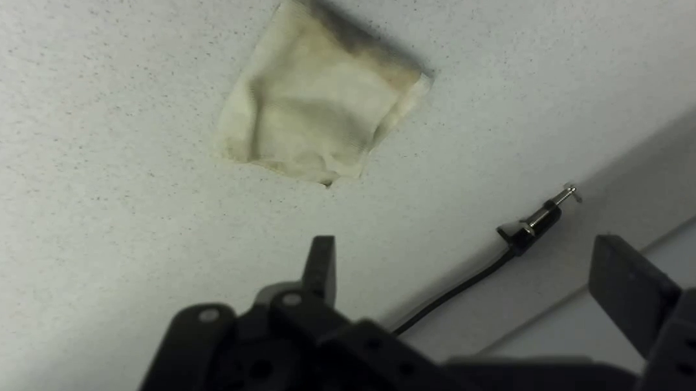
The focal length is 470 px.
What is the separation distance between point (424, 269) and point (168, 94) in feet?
1.390

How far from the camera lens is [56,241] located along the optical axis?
444mm

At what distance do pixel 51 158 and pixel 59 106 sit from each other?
0.050 meters

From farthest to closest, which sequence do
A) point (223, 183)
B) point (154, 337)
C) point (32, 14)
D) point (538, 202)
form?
point (538, 202)
point (154, 337)
point (223, 183)
point (32, 14)

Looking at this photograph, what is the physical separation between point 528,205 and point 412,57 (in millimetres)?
318

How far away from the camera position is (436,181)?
1.789 feet

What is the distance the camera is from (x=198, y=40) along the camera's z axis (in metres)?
0.357

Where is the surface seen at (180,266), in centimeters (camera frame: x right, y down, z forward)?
(-17.8, 7.6, 51.5)

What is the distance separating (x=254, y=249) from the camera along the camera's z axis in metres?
0.532

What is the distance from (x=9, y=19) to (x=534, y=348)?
64.2 cm

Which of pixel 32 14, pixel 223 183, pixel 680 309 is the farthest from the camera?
pixel 223 183

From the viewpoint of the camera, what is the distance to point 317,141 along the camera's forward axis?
0.446 metres

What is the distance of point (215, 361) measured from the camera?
9.8cm

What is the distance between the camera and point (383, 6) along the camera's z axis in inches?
14.98

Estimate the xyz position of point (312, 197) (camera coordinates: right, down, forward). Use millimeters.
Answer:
(-38, 2, 504)

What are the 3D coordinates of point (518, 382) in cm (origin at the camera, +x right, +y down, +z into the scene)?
(3.2, 3.6, 8.9)

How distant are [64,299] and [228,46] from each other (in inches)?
12.77

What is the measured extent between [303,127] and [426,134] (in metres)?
0.136

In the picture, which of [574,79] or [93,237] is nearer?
[93,237]

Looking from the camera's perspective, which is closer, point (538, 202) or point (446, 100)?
point (446, 100)

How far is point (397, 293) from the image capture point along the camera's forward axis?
686 millimetres

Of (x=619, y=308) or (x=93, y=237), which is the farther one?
(x=93, y=237)

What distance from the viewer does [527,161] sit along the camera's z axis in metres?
0.573
